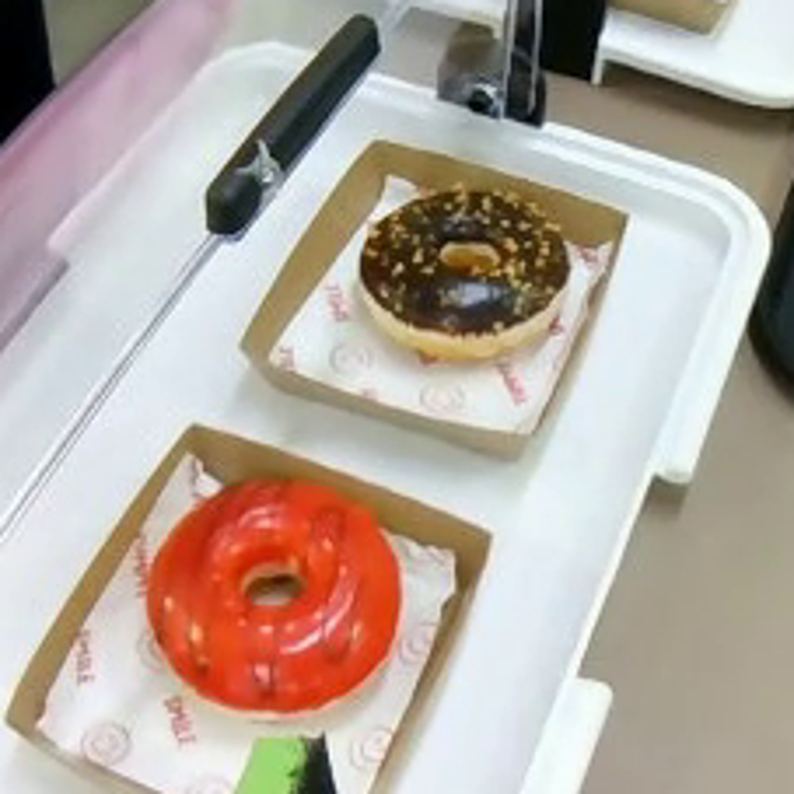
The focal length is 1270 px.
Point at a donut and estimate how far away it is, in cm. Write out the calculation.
Location: (274, 592)
Edge pixels: (148, 599), (400, 599)
Apparent span = 400 - 148 = 252 px
Physical span: about 9.1 cm
Distance from the camera = focal length * physical span / apparent span = 1270 * 9.1 / 252 = 45.9 cm
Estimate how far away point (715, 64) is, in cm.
68.4
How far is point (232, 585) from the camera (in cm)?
43.6
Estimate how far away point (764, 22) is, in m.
0.75
